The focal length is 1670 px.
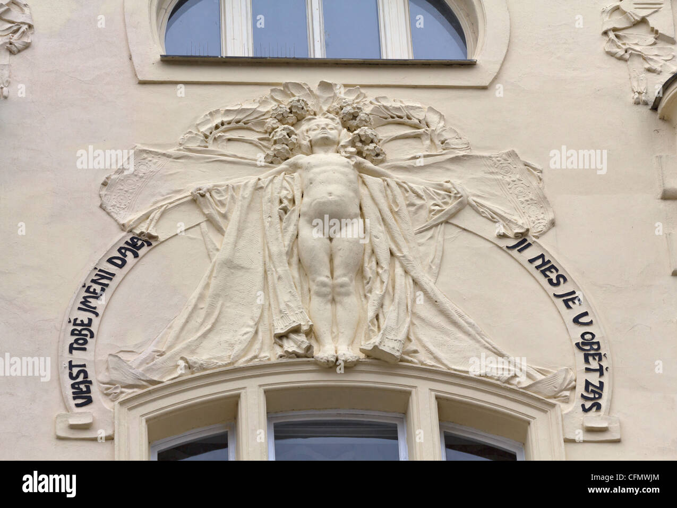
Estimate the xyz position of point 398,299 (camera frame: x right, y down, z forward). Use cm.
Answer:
(51, 38, 1416)

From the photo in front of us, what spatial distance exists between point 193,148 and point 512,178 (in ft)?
9.44

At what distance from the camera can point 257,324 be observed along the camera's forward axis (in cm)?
1397

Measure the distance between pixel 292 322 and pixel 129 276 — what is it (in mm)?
1472

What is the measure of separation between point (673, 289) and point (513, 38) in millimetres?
3107

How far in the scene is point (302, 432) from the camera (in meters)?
14.0

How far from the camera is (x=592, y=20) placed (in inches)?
640

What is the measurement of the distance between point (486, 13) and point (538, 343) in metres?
3.73

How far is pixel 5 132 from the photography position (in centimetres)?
1487

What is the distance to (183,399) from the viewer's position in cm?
1355

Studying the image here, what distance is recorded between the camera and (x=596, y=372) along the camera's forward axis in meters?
14.0

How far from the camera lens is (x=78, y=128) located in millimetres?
14996

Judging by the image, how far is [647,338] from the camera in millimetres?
14207

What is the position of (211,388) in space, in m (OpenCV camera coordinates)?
(-1.03, 1.09, 13.62)

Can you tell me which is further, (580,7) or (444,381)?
(580,7)

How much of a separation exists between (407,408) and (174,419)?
1926mm

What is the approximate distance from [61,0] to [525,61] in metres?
4.45

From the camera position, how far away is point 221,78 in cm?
1548

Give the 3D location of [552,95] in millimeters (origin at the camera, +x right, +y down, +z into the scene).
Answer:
(2003, -1483, 15653)

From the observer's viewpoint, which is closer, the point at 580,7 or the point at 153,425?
the point at 153,425
